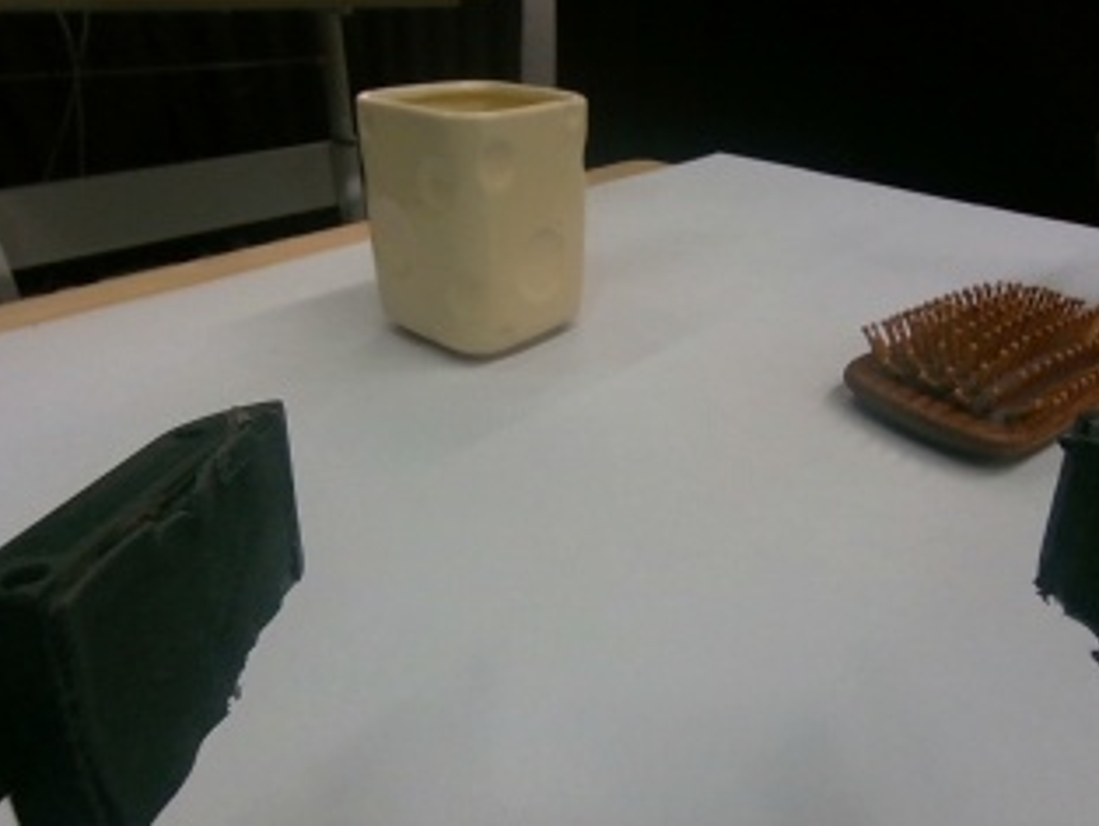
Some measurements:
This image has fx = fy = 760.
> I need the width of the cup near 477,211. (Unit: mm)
98
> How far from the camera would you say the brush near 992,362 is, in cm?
30.4
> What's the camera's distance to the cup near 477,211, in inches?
12.4
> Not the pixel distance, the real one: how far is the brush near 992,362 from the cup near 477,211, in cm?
21.8
